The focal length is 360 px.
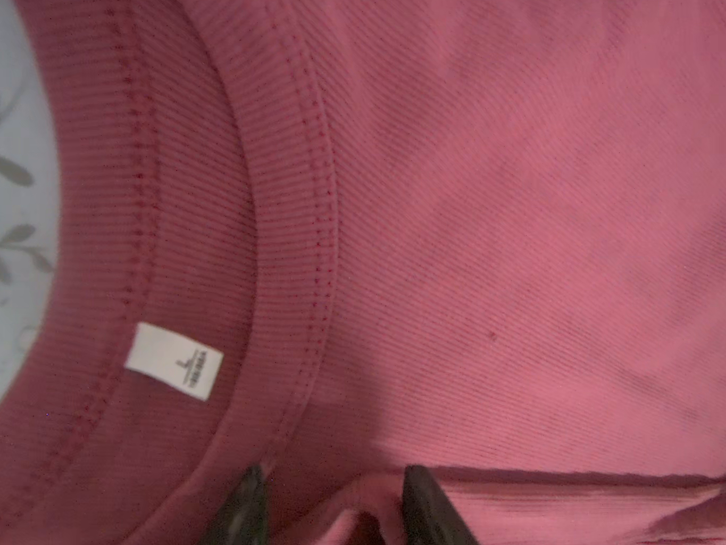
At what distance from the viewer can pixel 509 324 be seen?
0.106m

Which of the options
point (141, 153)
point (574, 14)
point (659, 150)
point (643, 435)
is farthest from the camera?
point (643, 435)

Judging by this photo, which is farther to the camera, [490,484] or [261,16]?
[490,484]

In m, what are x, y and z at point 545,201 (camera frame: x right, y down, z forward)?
(0.052, -0.019, 0.105)

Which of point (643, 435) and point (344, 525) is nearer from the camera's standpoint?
point (344, 525)

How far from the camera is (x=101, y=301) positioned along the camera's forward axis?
7.4cm

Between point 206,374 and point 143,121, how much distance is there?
55 mm

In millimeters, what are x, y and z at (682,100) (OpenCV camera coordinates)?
(101, -51, 119)

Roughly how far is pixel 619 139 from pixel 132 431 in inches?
6.01

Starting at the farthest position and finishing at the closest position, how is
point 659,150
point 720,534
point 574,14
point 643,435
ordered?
1. point 720,534
2. point 643,435
3. point 659,150
4. point 574,14

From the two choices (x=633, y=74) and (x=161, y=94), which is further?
(x=633, y=74)

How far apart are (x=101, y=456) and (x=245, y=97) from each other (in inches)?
3.23

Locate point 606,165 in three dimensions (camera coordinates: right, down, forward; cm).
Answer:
(7.3, -3.0, 11.2)

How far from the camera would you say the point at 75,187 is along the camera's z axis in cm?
7.1

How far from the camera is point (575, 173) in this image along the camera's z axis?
0.355ft

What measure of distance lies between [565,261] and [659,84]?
0.058 m

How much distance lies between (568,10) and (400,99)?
5.0 centimetres

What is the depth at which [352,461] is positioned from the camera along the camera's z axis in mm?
100

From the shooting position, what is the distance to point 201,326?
8.3cm

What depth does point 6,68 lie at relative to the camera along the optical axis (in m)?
0.063

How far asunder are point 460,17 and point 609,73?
1.97 inches

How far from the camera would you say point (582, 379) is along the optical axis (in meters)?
0.120

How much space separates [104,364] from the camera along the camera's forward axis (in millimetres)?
75
